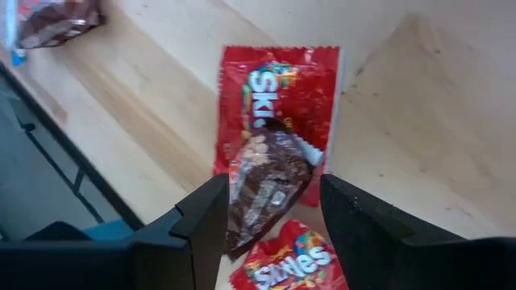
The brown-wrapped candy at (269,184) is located 2.9cm from the end effector's fingertips.
